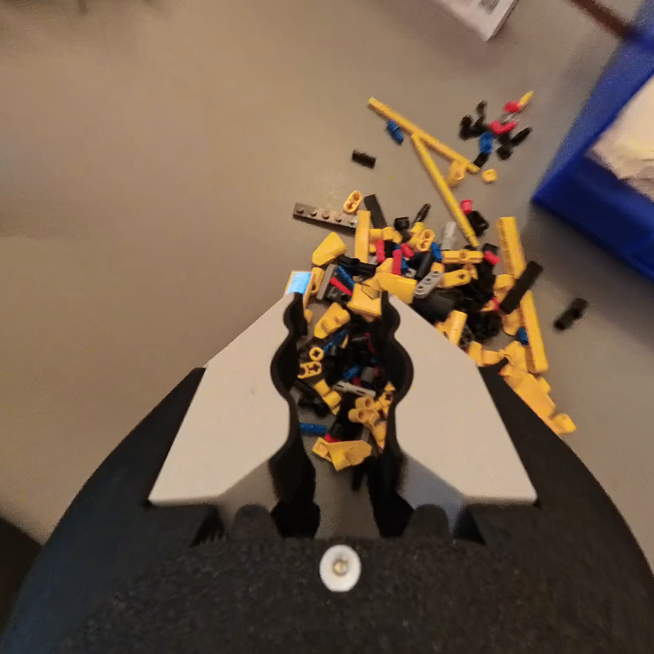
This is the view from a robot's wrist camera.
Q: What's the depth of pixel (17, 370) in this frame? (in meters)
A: About 0.184 m.
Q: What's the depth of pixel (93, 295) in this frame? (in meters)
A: About 0.194 m.
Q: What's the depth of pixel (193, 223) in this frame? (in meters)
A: About 0.207 m.
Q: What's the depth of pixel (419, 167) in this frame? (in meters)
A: About 0.228 m.
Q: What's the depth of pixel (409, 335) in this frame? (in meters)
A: About 0.105 m.
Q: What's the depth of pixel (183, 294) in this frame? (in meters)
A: About 0.199 m.
